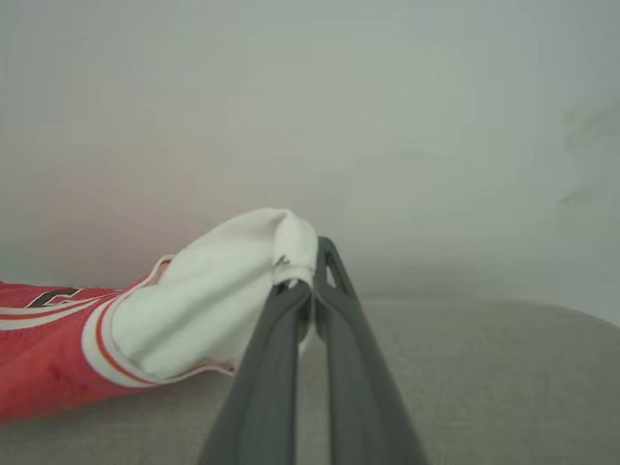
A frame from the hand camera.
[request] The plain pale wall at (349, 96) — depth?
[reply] 28.8 cm
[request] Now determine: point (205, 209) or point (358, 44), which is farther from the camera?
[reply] Point (205, 209)
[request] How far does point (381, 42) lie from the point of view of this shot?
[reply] 26.2 cm
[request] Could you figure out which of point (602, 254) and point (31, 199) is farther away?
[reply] Point (602, 254)
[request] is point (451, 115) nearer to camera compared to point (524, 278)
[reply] Yep
